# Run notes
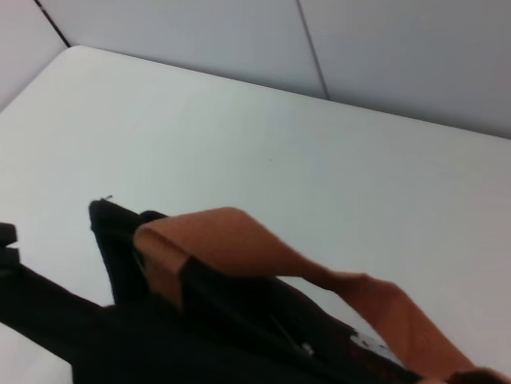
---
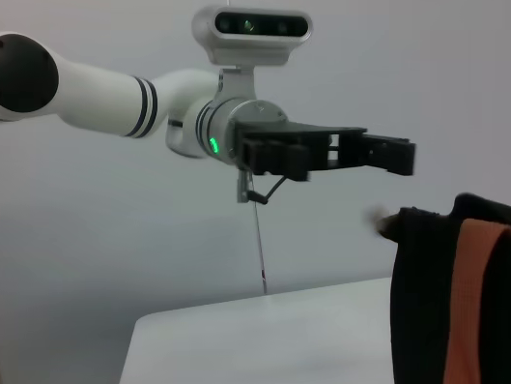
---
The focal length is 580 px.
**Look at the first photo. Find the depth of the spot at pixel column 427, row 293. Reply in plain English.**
The estimated depth of the spot at pixel column 427, row 293 from the camera is 41 cm.

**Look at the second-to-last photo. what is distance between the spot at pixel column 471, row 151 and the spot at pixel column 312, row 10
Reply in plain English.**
Between the spot at pixel column 471, row 151 and the spot at pixel column 312, row 10, the distance is 17 cm.

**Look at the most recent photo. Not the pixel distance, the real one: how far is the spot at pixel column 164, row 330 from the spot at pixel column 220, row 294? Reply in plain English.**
The estimated distance from the spot at pixel column 220, row 294 to the spot at pixel column 164, row 330 is 11 cm.

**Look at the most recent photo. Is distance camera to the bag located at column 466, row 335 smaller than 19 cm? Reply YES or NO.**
NO

